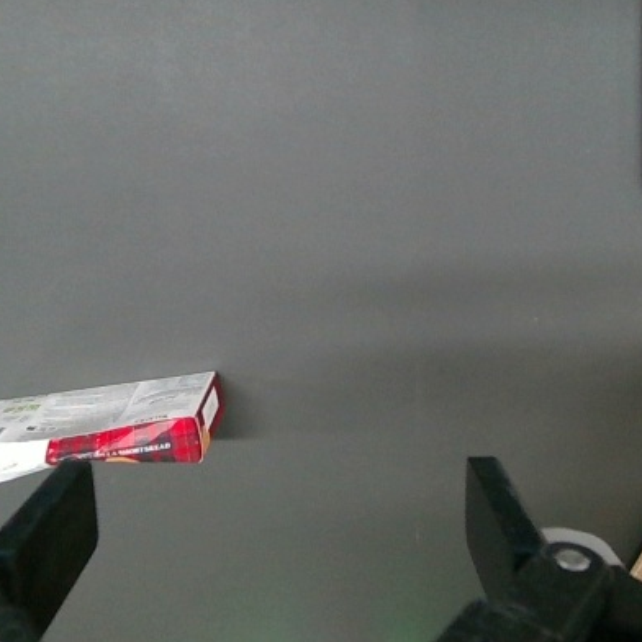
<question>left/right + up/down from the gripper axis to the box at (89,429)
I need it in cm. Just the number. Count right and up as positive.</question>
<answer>[-17.7, -14.4]</answer>
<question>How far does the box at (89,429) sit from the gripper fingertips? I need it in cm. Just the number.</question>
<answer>40.7</answer>
